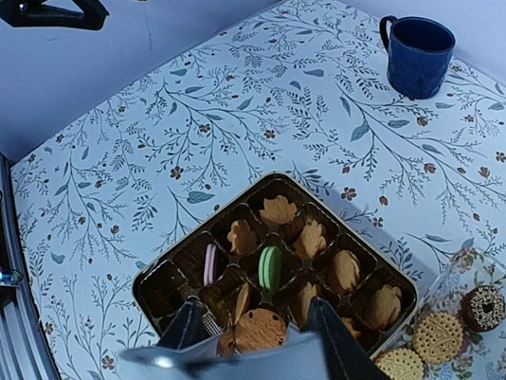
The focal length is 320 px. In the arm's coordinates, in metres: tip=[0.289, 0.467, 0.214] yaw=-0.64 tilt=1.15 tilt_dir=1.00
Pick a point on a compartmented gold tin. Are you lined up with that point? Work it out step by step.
Compartmented gold tin: at (171, 280)
Where the gripper would land if it went straight down: (292, 354)
Offset right in the image: about -0.101 m
Offset up in the image: about 0.065 m
Image right, in the arm's axes = (cos(yaw), sin(yaw)) = (cos(-0.64), sin(-0.64)) = (0.802, -0.597)
Image up, in the arm's axes = (-sin(yaw), cos(yaw)) = (0.597, 0.802)
Move = offset right * image right + offset up * image up = -0.101 * (0.802, -0.597) + 0.065 * (0.597, 0.802) = (-0.042, 0.112) m
Goal = tip + move = (0.289, 0.467) + (-0.042, 0.112) = (0.247, 0.579) m
Length of the move = sqrt((-0.042)^2 + 0.112^2) = 0.120 m
Lined up (within 0.02 m)? 0.120 >= 0.02, so no
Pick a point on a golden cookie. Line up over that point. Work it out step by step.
Golden cookie: at (439, 333)
Where the gripper would land if it went straight down: (292, 354)
Offset right in the image: about 0.132 m
Offset up in the image: about -0.003 m
Image right, in the arm's axes = (cos(yaw), sin(yaw)) = (cos(-0.64), sin(-0.64)) = (0.802, -0.597)
Image up, in the arm's axes = (-sin(yaw), cos(yaw)) = (0.597, 0.802)
Move = offset right * image right + offset up * image up = 0.132 * (0.802, -0.597) + (-0.003) * (0.597, 0.802) = (0.104, -0.081) m
Goal = tip + move = (0.289, 0.467) + (0.104, -0.081) = (0.393, 0.386) m
Length of the move = sqrt(0.104^2 + (-0.081)^2) = 0.132 m
Lined up to begin with (within 0.02 m)? 0.132 >= 0.02, so no
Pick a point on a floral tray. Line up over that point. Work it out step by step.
Floral tray: at (490, 355)
Where the gripper would land if it went straight down: (292, 354)
Offset right in the image: about 0.185 m
Offset up in the image: about -0.039 m
Image right, in the arm's axes = (cos(yaw), sin(yaw)) = (cos(-0.64), sin(-0.64)) = (0.802, -0.597)
Image up, in the arm's axes = (-sin(yaw), cos(yaw)) = (0.597, 0.802)
Move = offset right * image right + offset up * image up = 0.185 * (0.802, -0.597) + (-0.039) * (0.597, 0.802) = (0.125, -0.142) m
Goal = tip + move = (0.289, 0.467) + (0.125, -0.142) = (0.414, 0.325) m
Length of the move = sqrt(0.125^2 + (-0.142)^2) = 0.189 m
Lined up to begin with (within 0.02 m)? 0.189 >= 0.02, so no
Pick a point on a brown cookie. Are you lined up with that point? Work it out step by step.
Brown cookie: at (382, 311)
Where the gripper would land if it went straight down: (292, 354)
Offset right in the image: about 0.077 m
Offset up in the image: about 0.024 m
Image right, in the arm's axes = (cos(yaw), sin(yaw)) = (cos(-0.64), sin(-0.64)) = (0.802, -0.597)
Image up, in the arm's axes = (-sin(yaw), cos(yaw)) = (0.597, 0.802)
Move = offset right * image right + offset up * image up = 0.077 * (0.802, -0.597) + 0.024 * (0.597, 0.802) = (0.076, -0.027) m
Goal = tip + move = (0.289, 0.467) + (0.076, -0.027) = (0.365, 0.440) m
Length of the move = sqrt(0.076^2 + (-0.027)^2) = 0.081 m
Lined up (within 0.02 m)? 0.081 >= 0.02, so no
